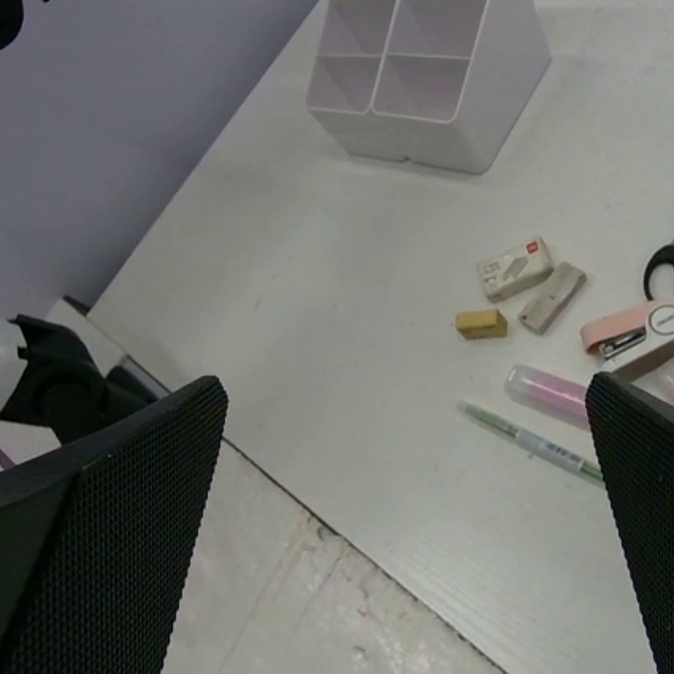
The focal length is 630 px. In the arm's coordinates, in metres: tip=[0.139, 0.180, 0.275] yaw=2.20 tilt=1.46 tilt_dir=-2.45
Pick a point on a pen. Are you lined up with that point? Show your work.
Pen: at (527, 440)
Where the gripper would land if lowered vertically: (639, 561)
Error right in the picture ≈ -0.055 m
Error up in the picture ≈ 0.079 m
Picture right, in the arm's axes = (cos(yaw), sin(yaw)) = (cos(2.20), sin(2.20)) = (-0.589, 0.808)
Picture up, in the arm's axes = (-sin(yaw), cos(yaw)) = (-0.808, -0.589)
Move = error right × picture right + error up × picture up = -0.055 × (-0.589, 0.808) + 0.079 × (-0.808, -0.589) = (-0.031, -0.091) m
Goal = tip + move = (0.139, 0.180) + (-0.031, -0.091) = (0.108, 0.089) m
Length of the move = √((-0.031)² + (-0.091)²) = 0.096 m
Lined up (within 0.02 m)? 0.096 ≥ 0.02, so no
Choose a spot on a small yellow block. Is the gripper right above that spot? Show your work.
Small yellow block: at (487, 324)
Where the gripper would land if lowered vertically: (639, 561)
Error right in the picture ≈ -0.071 m
Error up in the picture ≈ 0.163 m
Picture right, in the arm's axes = (cos(yaw), sin(yaw)) = (cos(2.20), sin(2.20)) = (-0.589, 0.808)
Picture up, in the arm's axes = (-sin(yaw), cos(yaw)) = (-0.808, -0.589)
Move = error right × picture right + error up × picture up = -0.071 × (-0.589, 0.808) + 0.163 × (-0.808, -0.589) = (-0.090, -0.153) m
Goal = tip + move = (0.139, 0.180) + (-0.090, -0.153) = (0.049, 0.027) m
Length of the move = √((-0.090)² + (-0.153)²) = 0.178 m
Lined up (within 0.02 m)? 0.178 ≥ 0.02, so no
